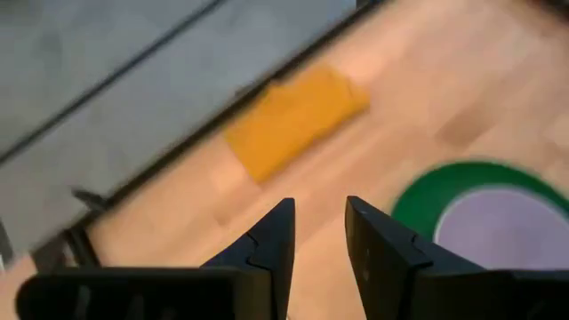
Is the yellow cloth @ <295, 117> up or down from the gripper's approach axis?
Move the gripper down.
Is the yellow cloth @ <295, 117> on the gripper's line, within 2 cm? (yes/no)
no
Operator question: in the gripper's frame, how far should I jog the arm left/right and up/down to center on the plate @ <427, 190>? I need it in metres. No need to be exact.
You'd move 0.19 m to the right and 0.12 m down.
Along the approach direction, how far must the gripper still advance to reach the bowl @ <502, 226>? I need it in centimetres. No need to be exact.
About 21 cm along the axis.
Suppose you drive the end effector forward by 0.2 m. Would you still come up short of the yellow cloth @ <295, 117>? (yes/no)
yes
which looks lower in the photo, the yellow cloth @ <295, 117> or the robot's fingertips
In the photo, the robot's fingertips appear lower than the yellow cloth @ <295, 117>.
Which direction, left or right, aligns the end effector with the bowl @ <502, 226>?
Right for the bowl @ <502, 226>.
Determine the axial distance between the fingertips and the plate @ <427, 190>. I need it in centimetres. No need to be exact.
Around 27 cm forward.
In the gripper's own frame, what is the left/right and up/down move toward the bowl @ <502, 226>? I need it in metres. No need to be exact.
To center the bowl @ <502, 226> on the tool axis, the gripper moves 0.26 m to the right and 0.14 m down.
